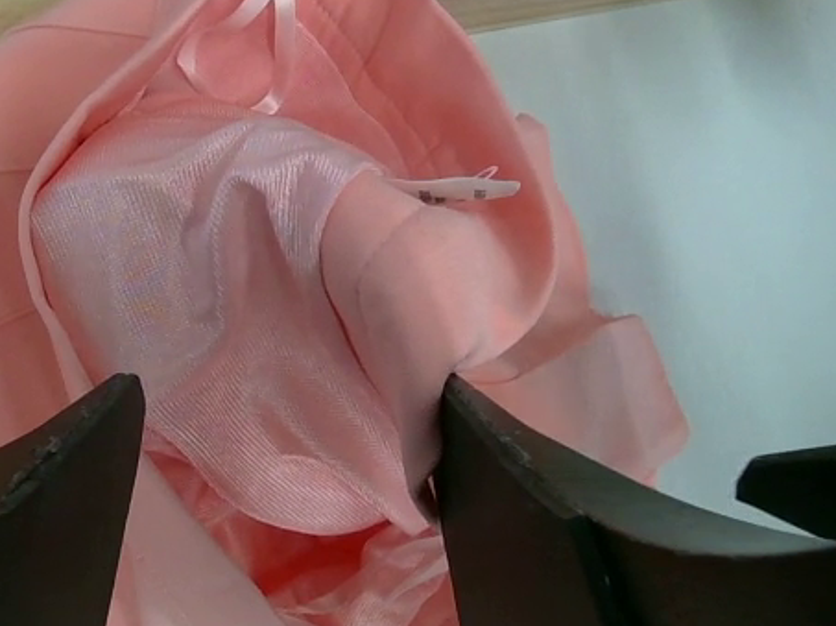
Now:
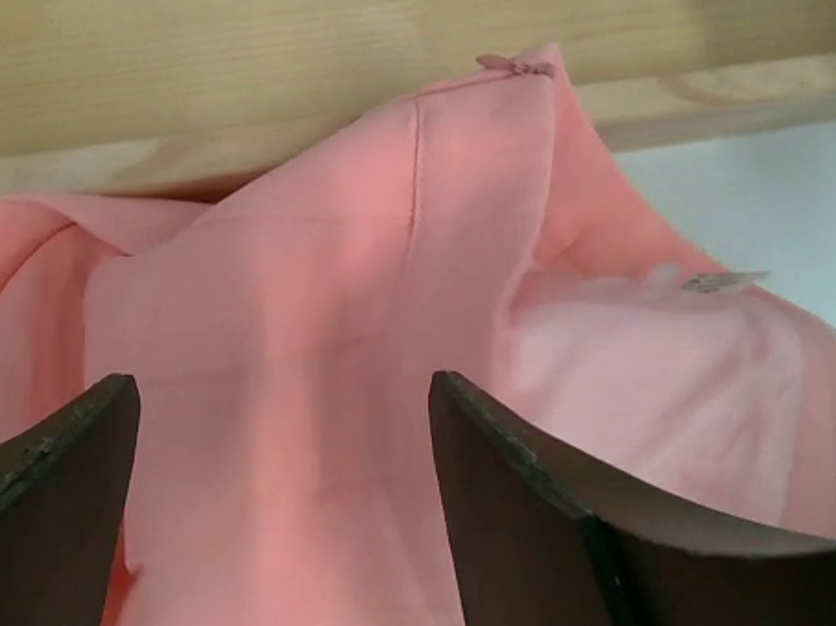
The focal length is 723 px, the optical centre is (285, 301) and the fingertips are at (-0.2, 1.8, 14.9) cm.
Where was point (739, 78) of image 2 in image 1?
out of view
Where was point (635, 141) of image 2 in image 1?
[491, 14]
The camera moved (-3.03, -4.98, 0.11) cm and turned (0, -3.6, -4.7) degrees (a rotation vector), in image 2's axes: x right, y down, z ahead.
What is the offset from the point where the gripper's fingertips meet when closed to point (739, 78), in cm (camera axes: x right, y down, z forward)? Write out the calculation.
Same point in image 1: out of view, so can't triangulate
Depth by eye ≈ 28.4 cm
Right of the camera ≈ 18.1 cm
Down from the camera ≈ -8.8 cm
From the fingertips = (right, down, depth) − fingertips = (18.1, -8.8, 28.4) − (-0.2, 1.8, 14.9) = (18.3, -10.6, 13.5) cm
Is that point where the fingertips would close? no
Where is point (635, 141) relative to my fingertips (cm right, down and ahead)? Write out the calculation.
Same point in image 1: (491, 14)
Lens distortion: small
Without the rotation = (491, 14) rotated by (0, 3.6, 4.7) degrees = (565, 28)
Shift in y = 28 − 141 = -113 px
Pixels from centre = 28 − 301 = -273 px
Depth = (focal length × move down − pixels from centre × move ahead) ÷ shift = (723 × (-4.98) − (-273) × 0.11) ÷ (-113) = (-3600.54 − (-30.03)) ÷ (-113) = -3570.51 ÷ (-113) = 31.6 cm
Right of the camera ≈ 15.5 cm
Down from the camera ≈ -7.0 cm
From the fingertips = (right, down, depth) − fingertips = (15.5, -7.0, 31.6) − (-0.2, 1.8, 14.9) = (15.7, -8.8, 16.7) cm
Is that point where the fingertips would close? no
